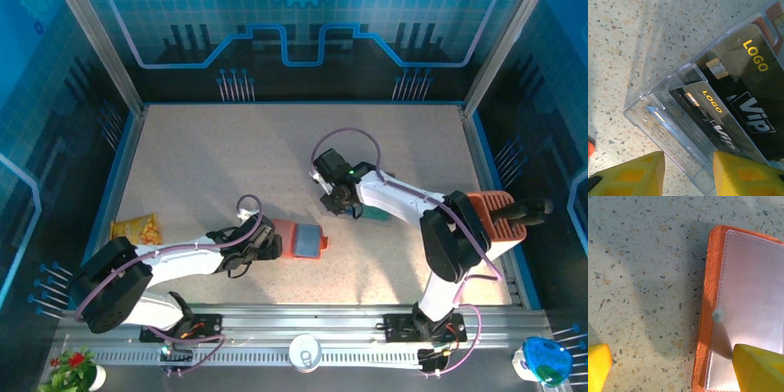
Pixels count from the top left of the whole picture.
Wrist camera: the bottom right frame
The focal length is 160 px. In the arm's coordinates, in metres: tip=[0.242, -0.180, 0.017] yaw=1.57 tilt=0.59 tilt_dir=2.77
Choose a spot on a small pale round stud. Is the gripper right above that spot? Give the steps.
Small pale round stud: at (717, 315)
Where the gripper would land: (667, 348)
Offset right in the image ≈ 0.029 m
Offset up in the image ≈ 0.022 m
Image right, in the arm's axes = (cos(yaw), sin(yaw)) = (cos(1.57), sin(1.57)) = (0.001, 1.000)
Image up, in the arm's axes = (-sin(yaw), cos(yaw)) = (-1.000, 0.001)
Move = offset right × image right + offset up × image up = 0.029 × (0.001, 1.000) + 0.022 × (-1.000, 0.001) = (-0.022, 0.029) m
Target = tip + move = (0.242, -0.180) + (-0.022, 0.029) = (0.220, -0.151) m
Length of the move = √((-0.022)² + 0.029²) = 0.036 m
Lined up (within 0.02 m)? 0.036 ≥ 0.02, so no
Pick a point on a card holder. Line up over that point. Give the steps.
Card holder: at (711, 277)
Where the gripper would land: (667, 348)
Offset right in the image ≈ 0.025 m
Offset up in the image ≈ 0.044 m
Image right, in the arm's axes = (cos(yaw), sin(yaw)) = (cos(1.57), sin(1.57)) = (0.001, 1.000)
Image up, in the arm's axes = (-sin(yaw), cos(yaw)) = (-1.000, 0.001)
Move = offset right × image right + offset up × image up = 0.025 × (0.001, 1.000) + 0.044 × (-1.000, 0.001) = (-0.044, 0.025) m
Target = tip + move = (0.242, -0.180) + (-0.044, 0.025) = (0.198, -0.155) m
Length of the move = √((-0.044)² + 0.025²) = 0.051 m
Lined up before moving (within 0.02 m)? 0.051 ≥ 0.02, so no
